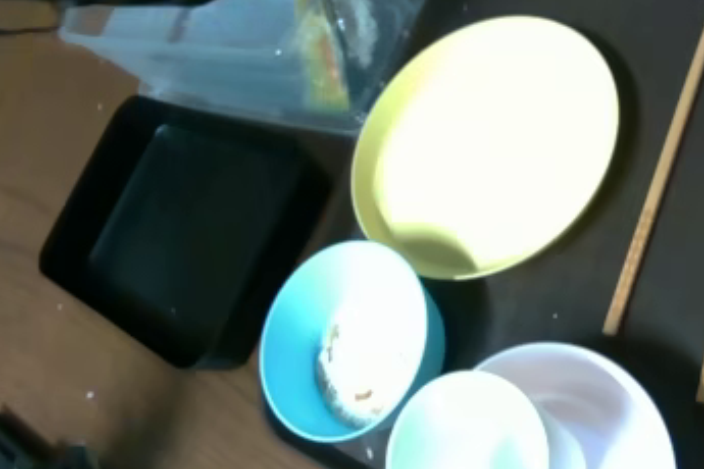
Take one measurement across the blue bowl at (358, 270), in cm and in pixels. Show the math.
True size ≈ 11.7 cm
Edge pixels: (270, 407), (417, 277)
Apparent size = √((417 - 270)² + (407 - 277)²) = 196 px
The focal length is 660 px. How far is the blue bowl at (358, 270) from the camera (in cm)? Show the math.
Depth = focal length × true size / apparent size = 660 × 11.7 / 196 = 39.4 cm
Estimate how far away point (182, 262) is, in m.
0.554
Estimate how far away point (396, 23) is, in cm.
50.6
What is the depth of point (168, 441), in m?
0.494
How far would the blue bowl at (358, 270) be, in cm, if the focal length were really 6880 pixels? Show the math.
Depth = focal length × true size / apparent size = 6880 × 11.7 / 196 = 410.7 cm
